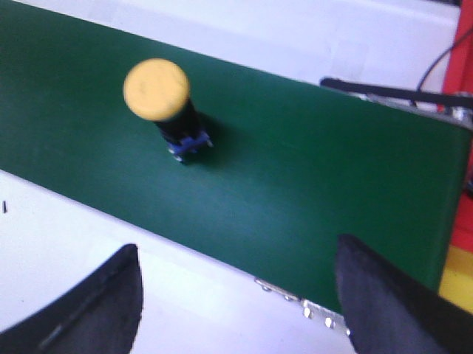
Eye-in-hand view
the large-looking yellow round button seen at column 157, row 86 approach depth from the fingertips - 10.1 centimetres
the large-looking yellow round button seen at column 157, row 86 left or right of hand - left
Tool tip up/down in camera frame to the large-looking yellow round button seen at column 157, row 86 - up
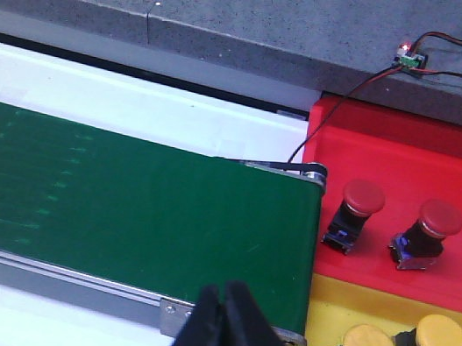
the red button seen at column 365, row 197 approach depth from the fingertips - 26.8 centimetres
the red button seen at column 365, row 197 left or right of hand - right
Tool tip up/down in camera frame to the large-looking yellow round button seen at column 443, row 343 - down
